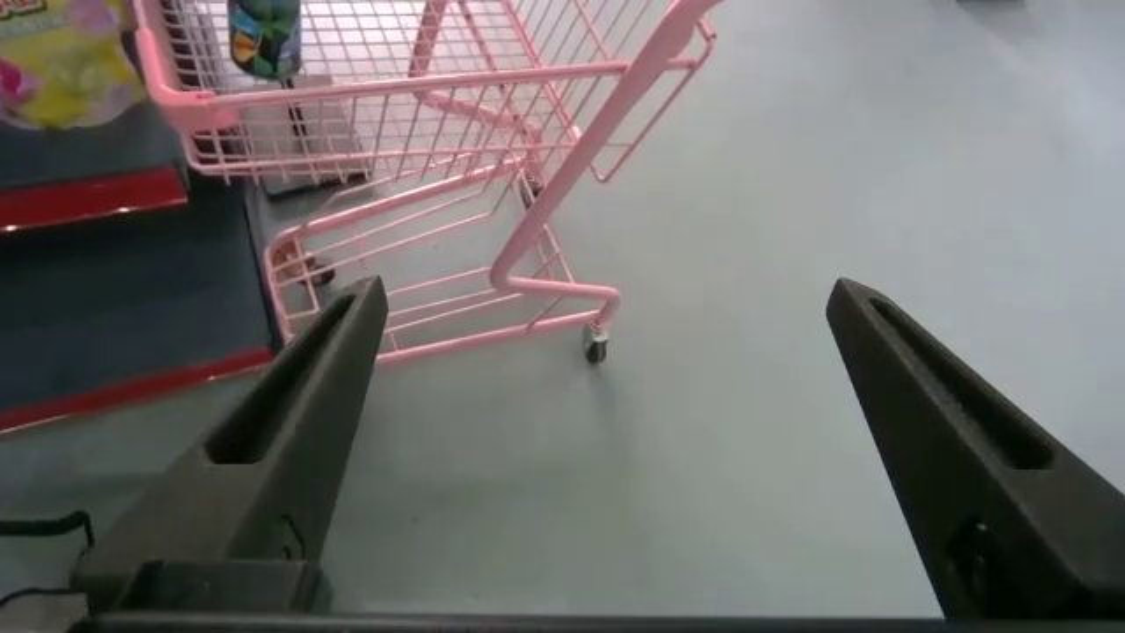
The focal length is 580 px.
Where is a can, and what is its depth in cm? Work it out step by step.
Position in the image: (264, 36)
Opposite edges: (231, 41), (299, 41)
Size in pixels = 299 - 231 = 68 px
Physical size ≈ 6.1 cm
Distance from the camera = focal length * physical size / size in pixels = 580 * 6.1 / 68 = 52.0 cm
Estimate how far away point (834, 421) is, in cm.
130.6
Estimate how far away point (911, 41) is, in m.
1.985
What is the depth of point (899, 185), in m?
1.683
